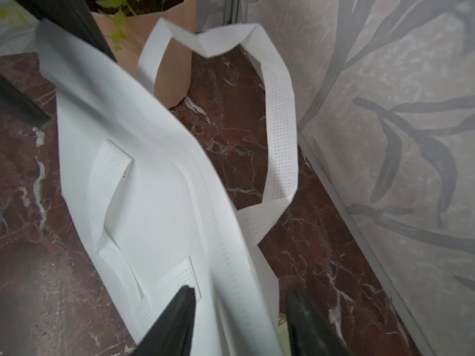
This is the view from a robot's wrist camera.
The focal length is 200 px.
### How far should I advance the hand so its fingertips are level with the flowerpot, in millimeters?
About 248 millimeters.

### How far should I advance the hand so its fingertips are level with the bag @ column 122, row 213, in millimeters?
About 82 millimeters.

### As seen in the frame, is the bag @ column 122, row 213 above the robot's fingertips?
Yes.

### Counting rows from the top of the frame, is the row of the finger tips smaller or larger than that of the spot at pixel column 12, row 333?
The row number is smaller for the finger tips.

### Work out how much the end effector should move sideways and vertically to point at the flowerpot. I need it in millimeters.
Adjust 132 millimeters to the left and 131 millimeters up.

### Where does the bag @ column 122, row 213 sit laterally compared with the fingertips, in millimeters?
Should be 105 millimeters to the left.

